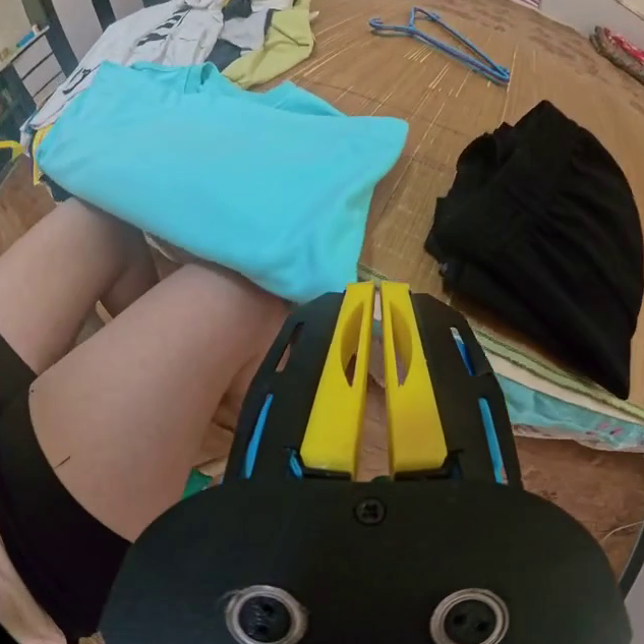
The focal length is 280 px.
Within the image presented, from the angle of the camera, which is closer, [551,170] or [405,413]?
[405,413]

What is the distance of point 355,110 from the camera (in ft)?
1.080

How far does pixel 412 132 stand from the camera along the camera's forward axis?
314mm

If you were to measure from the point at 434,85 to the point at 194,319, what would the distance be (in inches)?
19.96

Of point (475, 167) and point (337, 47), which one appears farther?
point (337, 47)

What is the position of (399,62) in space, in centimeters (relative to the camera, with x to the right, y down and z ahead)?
(12.7, -47.9, 37.6)

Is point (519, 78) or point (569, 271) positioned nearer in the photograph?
point (569, 271)

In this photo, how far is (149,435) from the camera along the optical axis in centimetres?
19.5

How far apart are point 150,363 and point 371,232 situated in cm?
23.4

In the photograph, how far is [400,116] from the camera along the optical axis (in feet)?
1.064

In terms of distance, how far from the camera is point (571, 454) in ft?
2.049

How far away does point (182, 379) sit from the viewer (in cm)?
22.3

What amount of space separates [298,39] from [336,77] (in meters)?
0.156

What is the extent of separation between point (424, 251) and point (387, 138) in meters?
0.132

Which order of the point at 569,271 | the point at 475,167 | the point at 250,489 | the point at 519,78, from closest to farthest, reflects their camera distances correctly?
the point at 250,489, the point at 569,271, the point at 475,167, the point at 519,78

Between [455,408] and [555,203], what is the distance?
25.4cm

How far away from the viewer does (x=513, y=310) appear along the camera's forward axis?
0.675 feet

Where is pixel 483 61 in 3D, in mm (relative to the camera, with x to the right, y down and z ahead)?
(331, -557, 379)

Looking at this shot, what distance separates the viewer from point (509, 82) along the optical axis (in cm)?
36.3

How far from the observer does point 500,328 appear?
0.240 metres

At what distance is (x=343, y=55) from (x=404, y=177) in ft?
1.146

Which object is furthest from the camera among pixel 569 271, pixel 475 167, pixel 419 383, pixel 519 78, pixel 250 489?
pixel 519 78

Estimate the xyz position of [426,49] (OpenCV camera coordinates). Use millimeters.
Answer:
(202, -573, 396)
